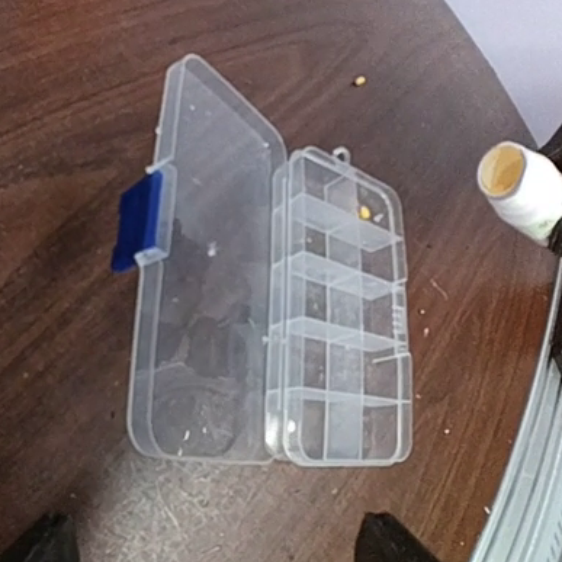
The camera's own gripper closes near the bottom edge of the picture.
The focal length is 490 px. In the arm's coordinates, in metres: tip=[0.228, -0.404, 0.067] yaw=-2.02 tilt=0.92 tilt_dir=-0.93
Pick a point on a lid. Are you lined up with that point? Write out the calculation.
Lid: pixel (195, 221)
Where the gripper would land if lowered straight down: (123, 513)
Offset right in the picture ≈ 0.005 m
Offset up in the picture ≈ 0.086 m
Picture right, in the arm's axes = (cos(yaw), sin(yaw)) = (cos(-2.02), sin(-2.02)) = (-0.434, -0.901)
Picture up, in the arm's axes = (-sin(yaw), cos(yaw)) = (0.901, -0.434)
Move = offset right * picture right + offset up * picture up = 0.005 * (-0.434, -0.901) + 0.086 * (0.901, -0.434) = (0.075, -0.042) m
New position = tip + move = (0.228, -0.404) + (0.075, -0.042) = (0.303, -0.446) m
Distance to move = sqrt(0.075^2 + (-0.042)^2) = 0.086 m
Lined up (within 0.02 m)? 0.086 >= 0.02, so no
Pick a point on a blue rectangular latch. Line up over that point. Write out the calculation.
Blue rectangular latch: pixel (140, 204)
Where the gripper would land if lowered straight down: (123, 513)
Offset right in the picture ≈ -0.013 m (as if seen from straight overhead; perspective puts the point's pixel right of the landing spot)
Offset up in the picture ≈ 0.086 m
Picture right, in the arm's axes = (cos(yaw), sin(yaw)) = (cos(-2.02), sin(-2.02)) = (-0.434, -0.901)
Picture up, in the arm's axes = (-sin(yaw), cos(yaw)) = (0.901, -0.434)
Move = offset right * picture right + offset up * picture up = -0.013 * (-0.434, -0.901) + 0.086 * (0.901, -0.434) = (0.083, -0.026) m
New position = tip + move = (0.228, -0.404) + (0.083, -0.026) = (0.311, -0.430) m
Distance to move = sqrt(0.083^2 + (-0.026)^2) = 0.087 m
Lined up before moving (within 0.02 m)? 0.087 >= 0.02, so no
